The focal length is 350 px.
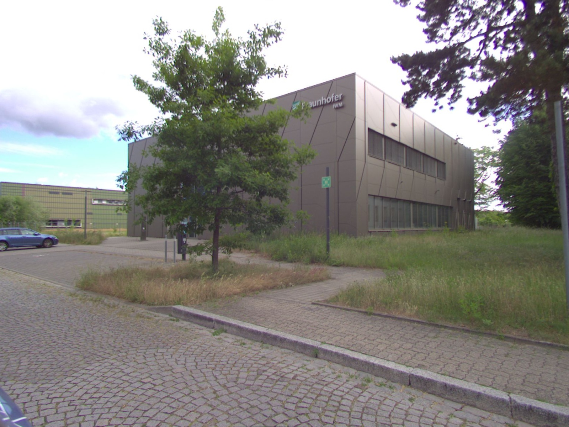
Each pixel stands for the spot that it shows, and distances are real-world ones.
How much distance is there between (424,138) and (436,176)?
442 cm

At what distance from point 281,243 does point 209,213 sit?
6415mm

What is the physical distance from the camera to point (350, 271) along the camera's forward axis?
1189cm

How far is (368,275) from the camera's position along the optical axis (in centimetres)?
1100

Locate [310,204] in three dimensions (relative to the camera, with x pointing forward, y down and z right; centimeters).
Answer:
(2251, -58, 163)

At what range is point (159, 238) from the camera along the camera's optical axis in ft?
110

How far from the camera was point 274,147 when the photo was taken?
9597 millimetres

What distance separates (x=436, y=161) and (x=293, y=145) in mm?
27238

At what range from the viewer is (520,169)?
4690 cm

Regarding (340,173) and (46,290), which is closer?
(46,290)

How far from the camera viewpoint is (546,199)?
41.5 meters

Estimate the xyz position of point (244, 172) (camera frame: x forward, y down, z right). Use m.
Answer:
(7.95, -0.89, -0.89)

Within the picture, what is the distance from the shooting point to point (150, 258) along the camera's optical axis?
56.8 feet

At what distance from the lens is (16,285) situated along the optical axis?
973 centimetres

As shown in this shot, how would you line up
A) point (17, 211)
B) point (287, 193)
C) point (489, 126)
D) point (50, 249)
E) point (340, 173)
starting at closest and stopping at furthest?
point (287, 193) < point (489, 126) < point (340, 173) < point (50, 249) < point (17, 211)

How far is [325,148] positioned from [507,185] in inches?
1448

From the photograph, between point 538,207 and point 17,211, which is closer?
point 538,207

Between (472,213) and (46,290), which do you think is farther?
(472,213)

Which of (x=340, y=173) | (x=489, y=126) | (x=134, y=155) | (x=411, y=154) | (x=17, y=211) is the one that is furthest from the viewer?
(x=17, y=211)

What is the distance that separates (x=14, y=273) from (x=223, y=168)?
34.4 feet

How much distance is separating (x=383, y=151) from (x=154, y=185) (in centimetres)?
1851

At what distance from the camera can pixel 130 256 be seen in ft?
61.1

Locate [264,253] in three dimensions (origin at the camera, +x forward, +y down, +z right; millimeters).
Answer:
(16204, 1772, -936)
